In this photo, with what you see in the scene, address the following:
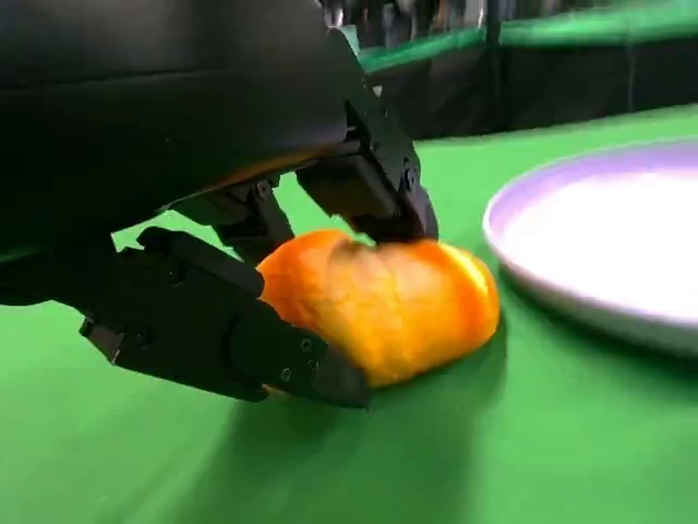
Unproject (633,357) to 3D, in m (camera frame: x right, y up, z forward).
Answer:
(0.094, -0.032, 0.143)

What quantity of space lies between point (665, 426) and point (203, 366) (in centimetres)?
12.5

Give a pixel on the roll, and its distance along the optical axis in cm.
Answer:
(382,307), 13.2 cm

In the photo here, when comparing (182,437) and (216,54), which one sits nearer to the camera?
(216,54)

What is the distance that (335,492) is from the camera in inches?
4.74

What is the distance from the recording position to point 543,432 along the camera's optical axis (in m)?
0.12

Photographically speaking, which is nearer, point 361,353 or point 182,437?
point 361,353

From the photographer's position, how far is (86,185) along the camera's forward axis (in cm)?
5.7

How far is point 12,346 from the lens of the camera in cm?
25.6

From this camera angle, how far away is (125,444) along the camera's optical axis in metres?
0.16

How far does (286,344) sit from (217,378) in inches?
0.77

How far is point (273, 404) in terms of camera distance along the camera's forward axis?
16.0 centimetres

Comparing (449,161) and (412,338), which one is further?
(449,161)

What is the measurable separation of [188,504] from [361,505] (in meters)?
0.05

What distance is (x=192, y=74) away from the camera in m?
0.06

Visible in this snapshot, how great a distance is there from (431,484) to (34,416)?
0.17 meters

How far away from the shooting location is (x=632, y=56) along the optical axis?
2.483 ft

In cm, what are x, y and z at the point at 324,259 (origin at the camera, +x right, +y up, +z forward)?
(-0.9, 0.1, 13.3)
